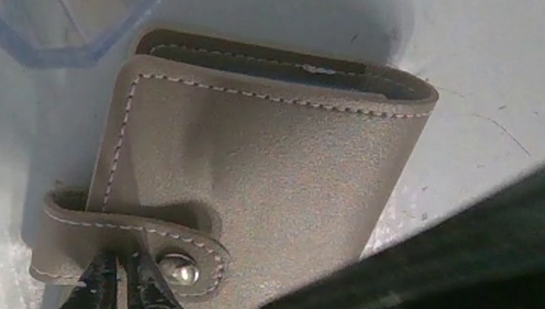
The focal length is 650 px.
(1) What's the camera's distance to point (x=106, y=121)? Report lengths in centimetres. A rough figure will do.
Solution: around 14 cm
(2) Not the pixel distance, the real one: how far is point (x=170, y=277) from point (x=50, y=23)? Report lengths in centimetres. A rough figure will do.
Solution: around 6 cm
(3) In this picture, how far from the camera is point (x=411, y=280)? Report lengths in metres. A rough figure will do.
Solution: around 0.11 m
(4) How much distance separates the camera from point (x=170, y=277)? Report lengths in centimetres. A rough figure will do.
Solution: around 15 cm
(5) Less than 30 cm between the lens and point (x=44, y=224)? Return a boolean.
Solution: true
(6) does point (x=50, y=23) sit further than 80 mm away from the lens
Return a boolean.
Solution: true
